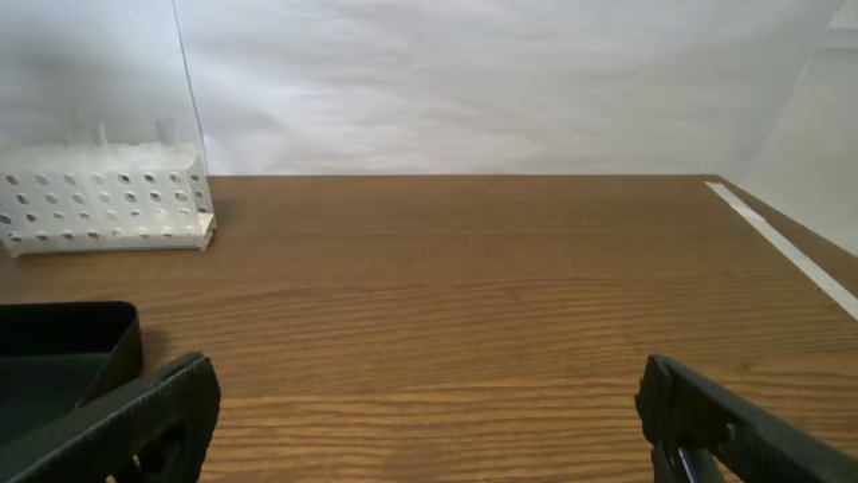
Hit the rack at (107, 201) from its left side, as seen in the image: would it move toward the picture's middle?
yes
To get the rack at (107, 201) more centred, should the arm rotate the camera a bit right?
no
